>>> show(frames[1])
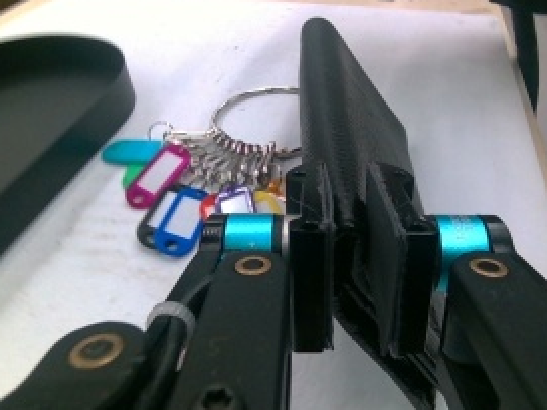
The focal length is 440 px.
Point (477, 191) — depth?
9.8 inches.
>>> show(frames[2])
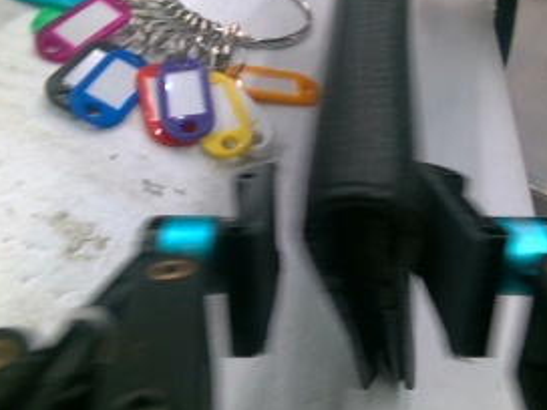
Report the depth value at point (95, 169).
6.5 inches.
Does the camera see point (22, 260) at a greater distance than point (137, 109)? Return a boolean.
False
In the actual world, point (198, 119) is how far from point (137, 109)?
1.1 inches.
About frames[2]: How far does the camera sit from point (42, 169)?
6.4 inches.
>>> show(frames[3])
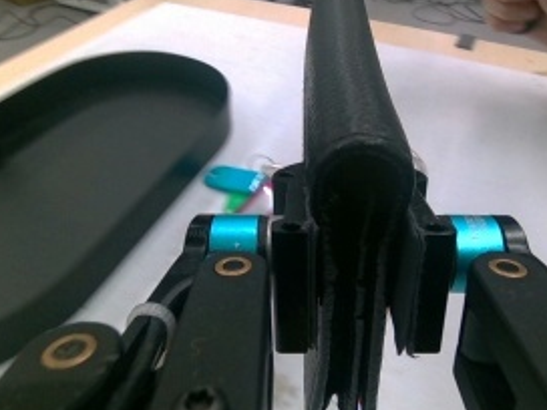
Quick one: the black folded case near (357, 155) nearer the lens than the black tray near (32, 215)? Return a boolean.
True
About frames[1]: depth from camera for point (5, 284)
9.0 inches.
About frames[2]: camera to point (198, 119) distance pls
7.1 inches.
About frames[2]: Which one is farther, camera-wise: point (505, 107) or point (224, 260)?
Point (505, 107).
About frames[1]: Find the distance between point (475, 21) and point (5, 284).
17.6 inches.
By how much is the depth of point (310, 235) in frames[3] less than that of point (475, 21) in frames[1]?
13.2 inches.
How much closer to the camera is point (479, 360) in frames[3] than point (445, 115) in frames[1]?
9.1 inches.
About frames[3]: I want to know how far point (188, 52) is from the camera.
18.1 inches.
